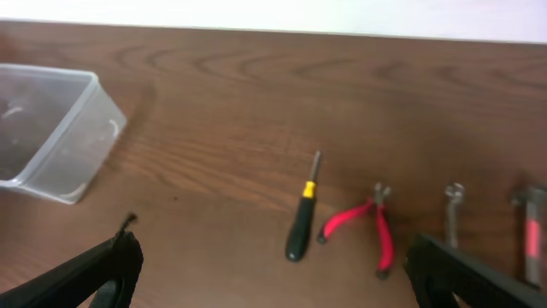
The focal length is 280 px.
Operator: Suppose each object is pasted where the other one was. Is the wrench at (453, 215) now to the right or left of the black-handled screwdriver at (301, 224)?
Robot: Left.
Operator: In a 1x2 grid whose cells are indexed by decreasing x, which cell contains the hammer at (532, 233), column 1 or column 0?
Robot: Column 0.
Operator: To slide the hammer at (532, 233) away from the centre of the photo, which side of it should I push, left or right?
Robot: Left.
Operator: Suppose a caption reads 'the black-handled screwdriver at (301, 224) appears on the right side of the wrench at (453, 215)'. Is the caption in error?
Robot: Yes.
